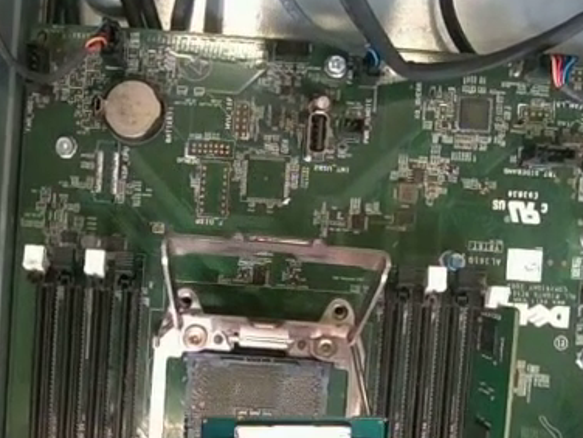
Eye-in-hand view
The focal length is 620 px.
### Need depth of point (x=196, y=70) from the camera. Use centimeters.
22.5 cm

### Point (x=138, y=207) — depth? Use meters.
0.221 m

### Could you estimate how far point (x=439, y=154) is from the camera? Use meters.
0.230 m

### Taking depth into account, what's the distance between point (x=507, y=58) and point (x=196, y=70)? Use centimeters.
11.1 cm

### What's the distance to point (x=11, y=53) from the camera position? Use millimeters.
211 mm

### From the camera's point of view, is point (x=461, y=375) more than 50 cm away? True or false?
False

